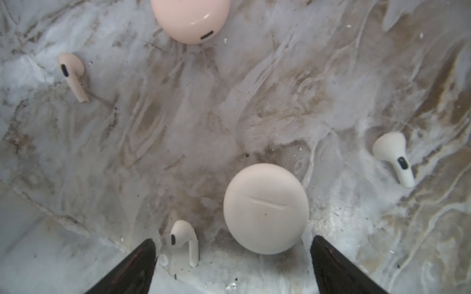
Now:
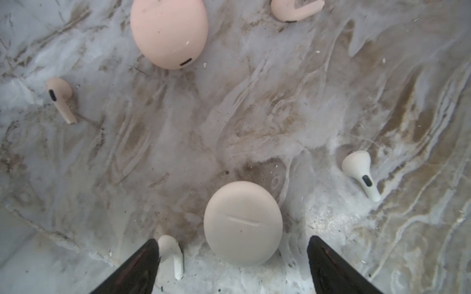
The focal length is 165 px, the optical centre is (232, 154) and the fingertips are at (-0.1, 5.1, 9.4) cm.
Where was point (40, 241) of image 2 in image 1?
[49, 225]
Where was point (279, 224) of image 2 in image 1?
[306, 209]
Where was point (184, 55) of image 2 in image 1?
[205, 27]
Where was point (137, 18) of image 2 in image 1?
out of view
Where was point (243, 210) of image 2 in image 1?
[267, 192]
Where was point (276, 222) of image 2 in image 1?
[303, 206]
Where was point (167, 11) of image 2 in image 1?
out of view
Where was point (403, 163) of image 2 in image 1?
[439, 146]
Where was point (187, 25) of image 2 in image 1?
out of view
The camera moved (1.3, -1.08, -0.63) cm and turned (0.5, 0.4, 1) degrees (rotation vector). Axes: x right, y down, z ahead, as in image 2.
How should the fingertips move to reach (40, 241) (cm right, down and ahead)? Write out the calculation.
In image 1: (49, 225)
Lens distortion: small
Without the rotation = (49, 225) rotated by (-0.5, -0.4, -1) degrees = (47, 231)
Disparity in y = 231 − 241 = -10 px
Pixels from centre = 231 − 154 = 77 px
Depth = (focal length × move down − pixels from centre × move ahead) / disparity = (165 × (-1.08) − 77 × (-0.63)) / (-10) = (-178.2 − (-48.51)) / (-10) = -129.69 / (-10) = 13.0 cm
Right of the camera ≈ -15.2 cm
Down from the camera ≈ 6.3 cm
From the fingertips = (right, down, depth) − fingertips = (-15.2, 6.3, 13.0) − (-0.1, 5.1, 9.4) = (-15.1, 1.2, 3.6) cm
Would the fingertips close on that exact spot? no
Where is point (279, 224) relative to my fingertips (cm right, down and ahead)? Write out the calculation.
In image 1: (306, 209)
Lens distortion: small
Without the rotation = (306, 209) rotated by (-0.5, -0.4, -1) degrees = (306, 209)
Disparity in x = 306 − 279 = 27 px
Pixels from centre = 306 − 232 = 74 px
Depth = (focal length × move right − pixels from centre × move ahead) / disparity = (165 × 1.3 − 74 × (-0.63)) / 27 = (214.5 − (-46.62)) / 27 = 261.12 / 27 = 9.7 cm
Right of the camera ≈ 2.8 cm
Down from the camera ≈ 3.8 cm
From the fingertips = (right, down, depth) − fingertips = (2.8, 3.8, 9.7) − (-0.1, 5.1, 9.4) = (2.9, -1.3, 0.3) cm
Would the fingertips close on that exact spot? maybe
